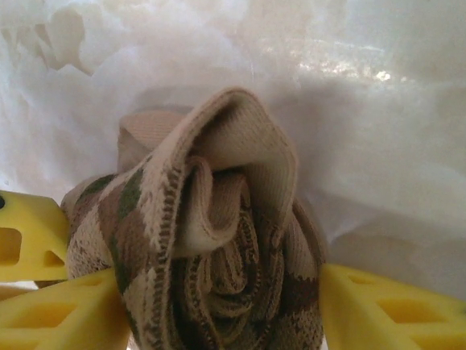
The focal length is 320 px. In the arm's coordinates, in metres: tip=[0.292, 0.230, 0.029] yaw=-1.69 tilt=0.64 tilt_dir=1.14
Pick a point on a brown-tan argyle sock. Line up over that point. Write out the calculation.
Brown-tan argyle sock: at (210, 245)
Spot straight below the gripper: (227, 279)
Offset right in the image ≈ 0.007 m, ignoring height (the point only appears left of the landing spot because of the viewpoint)
Offset up in the image ≈ 0.022 m
Image right, in the arm's axes = (cos(yaw), sin(yaw)) = (cos(-1.69), sin(-1.69)) = (-0.119, -0.993)
Image up, in the arm's axes = (-sin(yaw), cos(yaw)) = (0.993, -0.119)
Move = offset right × image right + offset up × image up = 0.007 × (-0.119, -0.993) + 0.022 × (0.993, -0.119) = (0.021, -0.010) m
Target = tip + move = (0.292, 0.230) + (0.021, -0.010) = (0.313, 0.220) m
Length of the move = √(0.021² + (-0.010)²) = 0.023 m
Lined up before the move (within 0.02 m)? 0.023 ≥ 0.02, so no
